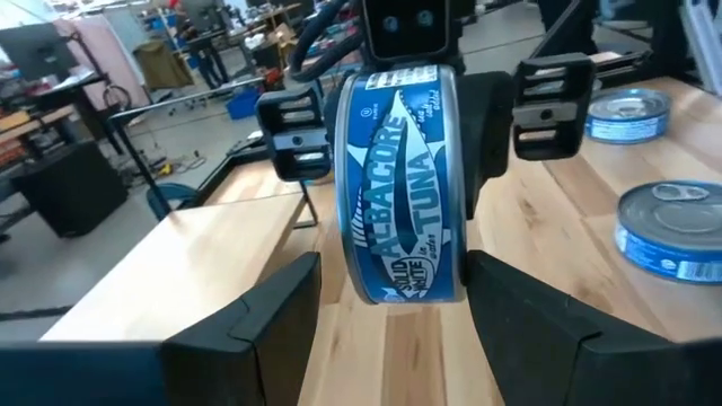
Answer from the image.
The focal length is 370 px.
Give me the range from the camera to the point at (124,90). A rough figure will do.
~155 inches
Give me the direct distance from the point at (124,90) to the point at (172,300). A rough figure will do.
~180 inches
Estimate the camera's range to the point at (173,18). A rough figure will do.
~163 inches
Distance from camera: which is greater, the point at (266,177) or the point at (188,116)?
the point at (188,116)
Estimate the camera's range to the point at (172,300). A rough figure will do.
~13 inches
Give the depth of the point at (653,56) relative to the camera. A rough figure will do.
~21 inches
